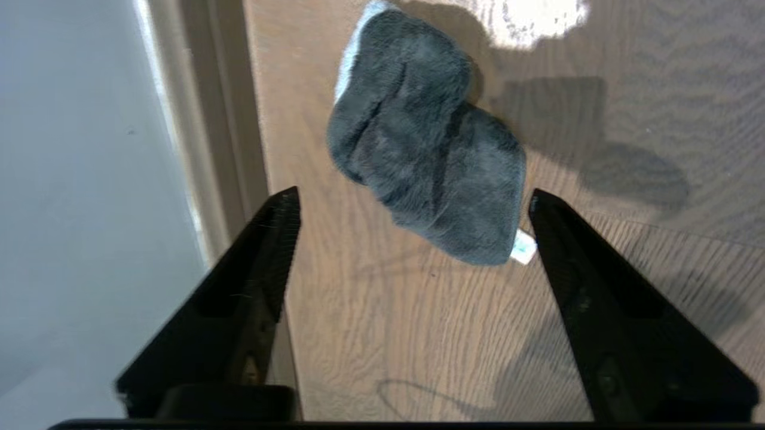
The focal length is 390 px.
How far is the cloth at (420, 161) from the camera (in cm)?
19.7
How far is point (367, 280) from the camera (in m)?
0.361
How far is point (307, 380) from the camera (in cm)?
50.3
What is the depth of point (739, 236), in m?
0.225
